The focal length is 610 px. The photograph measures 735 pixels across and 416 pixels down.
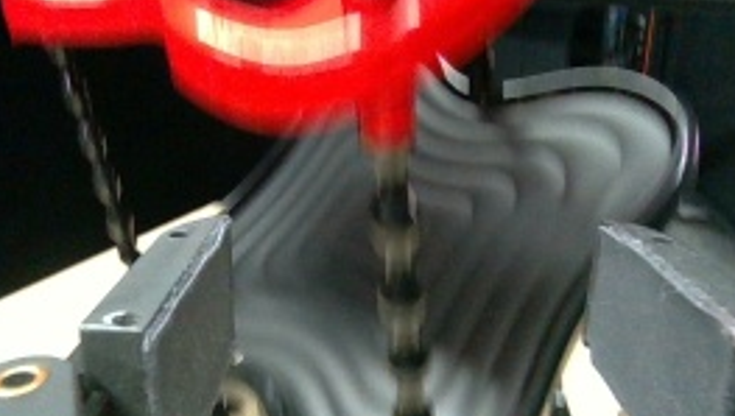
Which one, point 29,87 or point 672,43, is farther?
point 672,43

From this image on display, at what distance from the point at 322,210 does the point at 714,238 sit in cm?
170.6

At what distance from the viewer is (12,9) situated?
0.270 metres

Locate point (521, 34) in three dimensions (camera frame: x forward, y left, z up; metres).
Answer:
(1.588, -0.398, 0.450)

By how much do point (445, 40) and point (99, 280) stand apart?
583 mm

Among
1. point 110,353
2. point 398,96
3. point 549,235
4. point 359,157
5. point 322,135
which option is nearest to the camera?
point 110,353

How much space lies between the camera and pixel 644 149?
333 mm

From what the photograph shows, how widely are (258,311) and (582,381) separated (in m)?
0.248

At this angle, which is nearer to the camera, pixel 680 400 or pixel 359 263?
pixel 680 400

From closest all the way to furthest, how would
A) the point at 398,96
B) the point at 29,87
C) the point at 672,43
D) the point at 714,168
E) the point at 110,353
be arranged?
the point at 110,353
the point at 398,96
the point at 29,87
the point at 714,168
the point at 672,43

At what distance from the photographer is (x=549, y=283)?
0.305 meters

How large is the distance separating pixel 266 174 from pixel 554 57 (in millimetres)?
1352

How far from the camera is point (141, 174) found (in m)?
1.264

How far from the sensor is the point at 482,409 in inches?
11.02

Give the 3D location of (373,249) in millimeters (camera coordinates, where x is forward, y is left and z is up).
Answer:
(369, -3, -25)

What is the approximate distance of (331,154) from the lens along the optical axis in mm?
432

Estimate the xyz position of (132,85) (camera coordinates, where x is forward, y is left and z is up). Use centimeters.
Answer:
(119.9, 46.8, 24.5)

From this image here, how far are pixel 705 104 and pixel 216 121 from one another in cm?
128.3

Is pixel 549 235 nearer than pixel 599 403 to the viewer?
Yes

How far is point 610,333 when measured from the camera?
93 millimetres

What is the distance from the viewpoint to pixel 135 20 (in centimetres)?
24.4

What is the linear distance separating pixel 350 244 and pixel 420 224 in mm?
47

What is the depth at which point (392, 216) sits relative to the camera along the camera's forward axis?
0.177 meters
